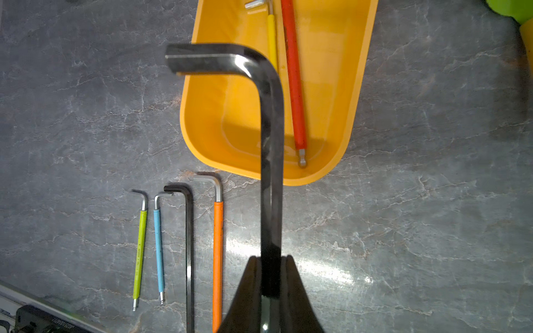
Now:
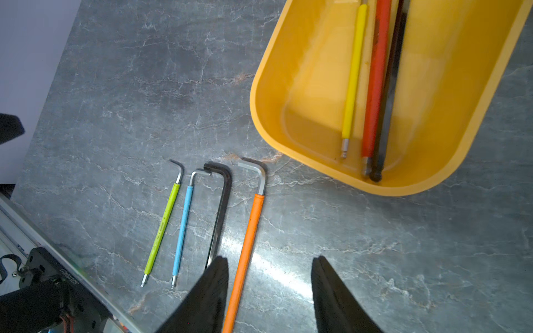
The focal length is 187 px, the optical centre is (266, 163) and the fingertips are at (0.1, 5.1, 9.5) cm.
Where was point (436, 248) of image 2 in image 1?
[363, 208]
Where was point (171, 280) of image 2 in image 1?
[159, 297]
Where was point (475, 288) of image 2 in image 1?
[394, 231]
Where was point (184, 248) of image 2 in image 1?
[165, 266]
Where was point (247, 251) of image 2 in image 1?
[218, 253]
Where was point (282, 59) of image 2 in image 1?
[206, 80]
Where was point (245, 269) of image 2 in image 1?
[220, 268]
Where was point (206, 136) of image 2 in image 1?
[160, 160]
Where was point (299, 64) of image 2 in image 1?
[227, 77]
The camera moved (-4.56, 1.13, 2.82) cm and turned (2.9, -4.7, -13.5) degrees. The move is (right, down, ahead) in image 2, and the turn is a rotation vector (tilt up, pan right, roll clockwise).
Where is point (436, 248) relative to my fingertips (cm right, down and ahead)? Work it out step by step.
Match in image 1: (363, 208)
Lens distortion: small
Corrected for the turn = (363, 208) rotated by (-2.9, 4.7, 13.5) degrees = (370, 245)
Disparity in x = 370 − 436 = -66 px
Pixels from centre = 370 − 266 = 104 px
Depth = (focal length × move right − pixels from centre × move ahead) / disparity = (187 × (-4.56) − 104 × 2.82) / (-66) = (-852.72 − 293.28) / (-66) = -1146 / (-66) = 17.4 cm
Right of the camera ≈ 15.9 cm
Down from the camera ≈ 7.4 cm
Offset = (right, down, depth) − fingertips = (15.9, 7.4, 17.4) − (0.1, 5.1, 9.5) = (15.8, 2.3, 7.9) cm
Is that point where the fingertips would close? no
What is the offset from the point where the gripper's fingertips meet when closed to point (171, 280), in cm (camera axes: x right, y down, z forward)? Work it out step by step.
Match in image 1: (159, 297)
Lens distortion: small, but non-square pixels can throw off triangulation
Depth by eye ≈ 24.8 cm
Right of the camera ≈ -12.6 cm
Down from the camera ≈ 14.6 cm
Offset = (right, down, depth) − fingertips = (-12.6, 14.6, 24.8) − (0.1, 5.1, 9.5) = (-12.7, 9.5, 15.3) cm
Is that point where the fingertips would close? no
